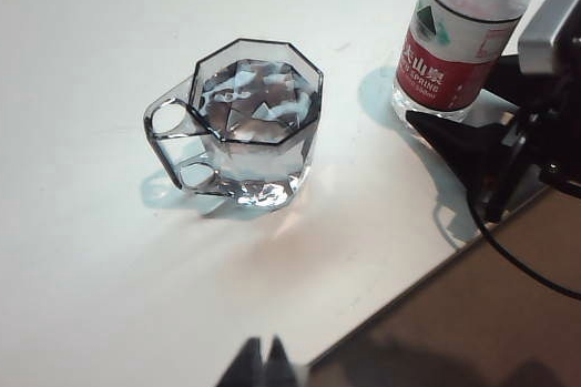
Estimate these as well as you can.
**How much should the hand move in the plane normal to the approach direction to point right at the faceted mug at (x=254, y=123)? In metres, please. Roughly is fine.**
left: 0.03 m / down: 0.05 m

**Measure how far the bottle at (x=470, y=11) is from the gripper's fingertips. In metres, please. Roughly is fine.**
0.26 m

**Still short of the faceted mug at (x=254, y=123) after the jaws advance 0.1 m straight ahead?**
yes

